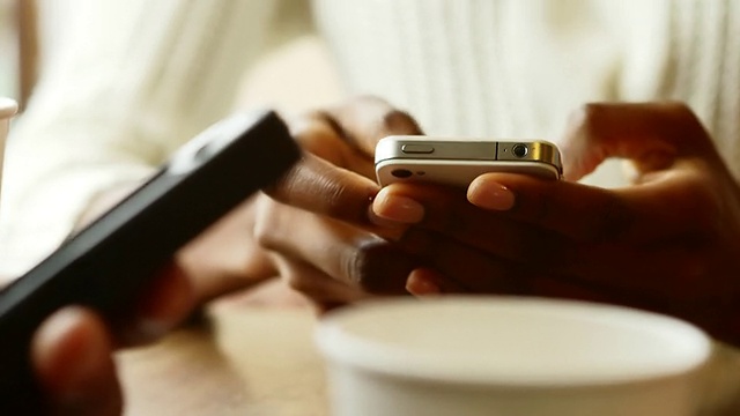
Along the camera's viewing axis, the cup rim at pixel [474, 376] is 32.8 cm out.
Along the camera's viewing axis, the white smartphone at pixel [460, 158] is 49.7 cm out.
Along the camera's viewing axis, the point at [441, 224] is 53.3 cm out.
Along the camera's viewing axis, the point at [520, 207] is 51.5 cm out.
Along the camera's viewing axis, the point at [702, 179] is 58.9 cm out.
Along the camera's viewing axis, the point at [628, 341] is 36.3 cm out.
